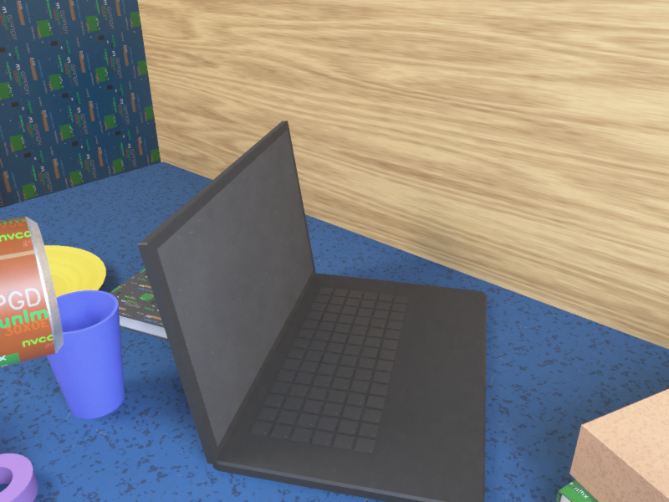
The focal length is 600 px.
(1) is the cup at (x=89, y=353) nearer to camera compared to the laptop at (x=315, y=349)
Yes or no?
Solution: Yes
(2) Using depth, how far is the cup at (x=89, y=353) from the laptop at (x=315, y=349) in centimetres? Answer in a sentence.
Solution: The distance is about 23 cm.
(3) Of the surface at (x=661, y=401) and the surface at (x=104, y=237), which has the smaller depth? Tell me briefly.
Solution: Going with the surface at (x=661, y=401).
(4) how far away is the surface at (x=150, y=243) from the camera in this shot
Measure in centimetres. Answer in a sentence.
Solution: I'd say 42 cm.
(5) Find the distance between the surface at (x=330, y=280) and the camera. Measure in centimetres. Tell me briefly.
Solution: About 78 cm from the camera.
